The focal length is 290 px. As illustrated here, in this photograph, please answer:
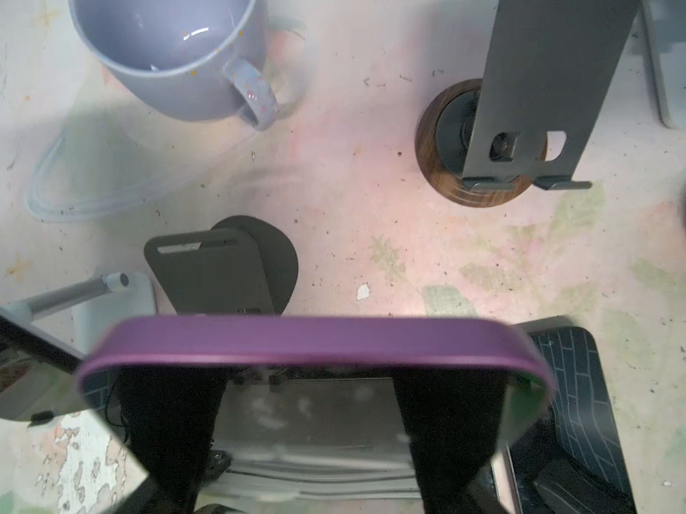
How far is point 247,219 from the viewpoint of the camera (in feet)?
0.742

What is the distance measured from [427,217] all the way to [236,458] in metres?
0.204

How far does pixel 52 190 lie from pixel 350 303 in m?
0.268

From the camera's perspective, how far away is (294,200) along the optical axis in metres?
0.231

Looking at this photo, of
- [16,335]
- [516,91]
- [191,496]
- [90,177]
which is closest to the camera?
[191,496]

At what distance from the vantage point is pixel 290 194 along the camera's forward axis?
9.12 inches

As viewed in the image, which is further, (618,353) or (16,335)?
(618,353)

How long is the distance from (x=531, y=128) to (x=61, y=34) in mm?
383

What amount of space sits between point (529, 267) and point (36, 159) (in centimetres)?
41.2

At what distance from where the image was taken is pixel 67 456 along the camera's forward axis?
18.9 cm

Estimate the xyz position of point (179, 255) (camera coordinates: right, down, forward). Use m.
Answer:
(-0.079, 0.000, 0.130)

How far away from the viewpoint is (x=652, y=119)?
0.832 feet

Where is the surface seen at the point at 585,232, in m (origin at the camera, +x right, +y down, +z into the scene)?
(0.175, -0.015, 0.238)

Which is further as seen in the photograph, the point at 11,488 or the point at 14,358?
the point at 11,488

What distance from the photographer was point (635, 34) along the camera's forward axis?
261 mm

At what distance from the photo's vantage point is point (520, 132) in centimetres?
18.3

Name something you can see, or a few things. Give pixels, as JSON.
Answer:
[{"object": "phone", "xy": [314, 343]}]

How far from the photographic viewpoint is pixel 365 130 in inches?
9.59
